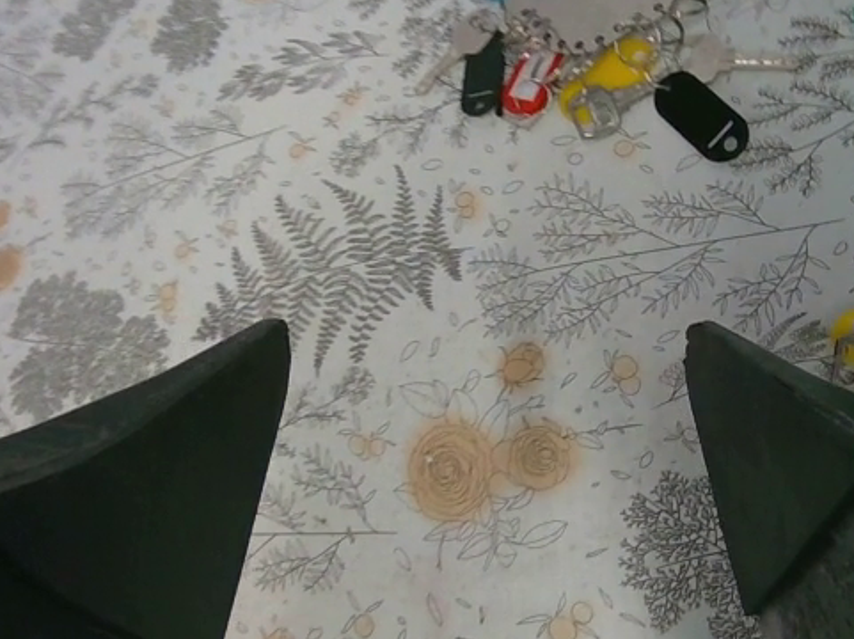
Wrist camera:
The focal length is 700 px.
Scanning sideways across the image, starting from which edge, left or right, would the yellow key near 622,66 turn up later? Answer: left
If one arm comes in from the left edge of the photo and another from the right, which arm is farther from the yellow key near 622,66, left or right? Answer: left
